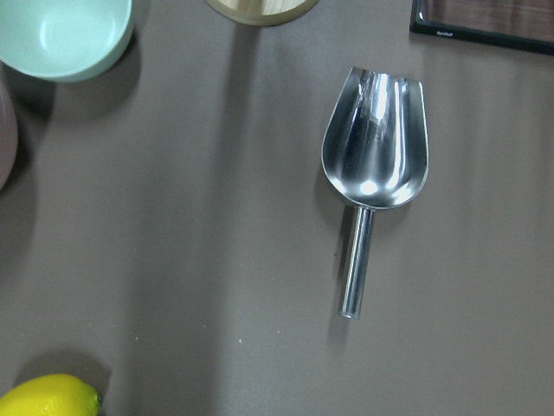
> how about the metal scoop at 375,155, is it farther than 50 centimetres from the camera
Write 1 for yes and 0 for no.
0
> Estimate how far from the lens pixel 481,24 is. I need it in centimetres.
39.4 centimetres
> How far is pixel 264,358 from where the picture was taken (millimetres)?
377 millimetres
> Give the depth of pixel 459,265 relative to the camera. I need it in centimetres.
38.8 centimetres
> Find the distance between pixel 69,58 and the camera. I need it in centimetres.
38.5 centimetres
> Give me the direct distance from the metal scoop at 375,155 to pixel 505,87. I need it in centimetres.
16.3 centimetres
